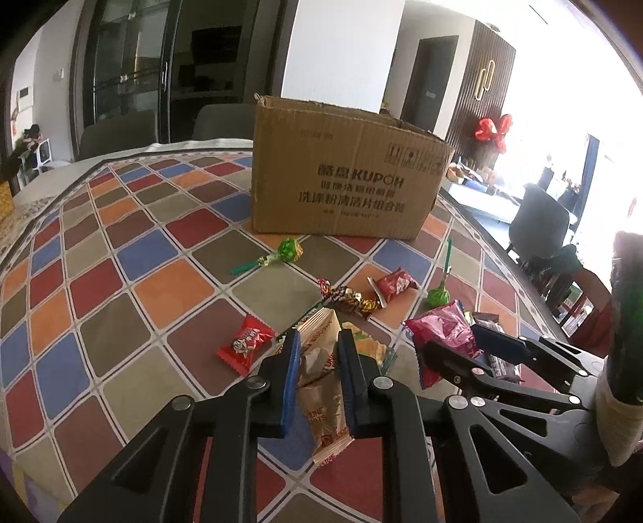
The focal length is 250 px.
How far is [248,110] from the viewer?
0.615 metres

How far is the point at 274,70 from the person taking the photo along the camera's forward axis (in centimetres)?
99.0

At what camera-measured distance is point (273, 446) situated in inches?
5.12

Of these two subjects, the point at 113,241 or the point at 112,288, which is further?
the point at 113,241

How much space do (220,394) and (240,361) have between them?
0.095ft

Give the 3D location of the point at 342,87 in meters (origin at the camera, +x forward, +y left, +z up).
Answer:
(1.115, -0.134, 1.065)

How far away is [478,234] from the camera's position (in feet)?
1.363

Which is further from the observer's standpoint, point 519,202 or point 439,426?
point 519,202

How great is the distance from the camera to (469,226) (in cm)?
43.1

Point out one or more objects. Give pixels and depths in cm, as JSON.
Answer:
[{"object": "red candy", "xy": [245, 342], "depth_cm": 17.0}, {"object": "cardboard box", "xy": [346, 169], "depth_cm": 24.3}]

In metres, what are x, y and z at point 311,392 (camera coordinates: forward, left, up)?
(0.116, 0.004, -0.060)

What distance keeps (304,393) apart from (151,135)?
3.054 ft

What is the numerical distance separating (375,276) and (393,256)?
5.4cm

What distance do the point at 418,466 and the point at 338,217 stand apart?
0.892 feet

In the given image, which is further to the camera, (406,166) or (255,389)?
(406,166)

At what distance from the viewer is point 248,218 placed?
312 millimetres

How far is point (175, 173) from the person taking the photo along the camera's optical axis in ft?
1.321

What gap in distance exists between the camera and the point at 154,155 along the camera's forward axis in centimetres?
48.9
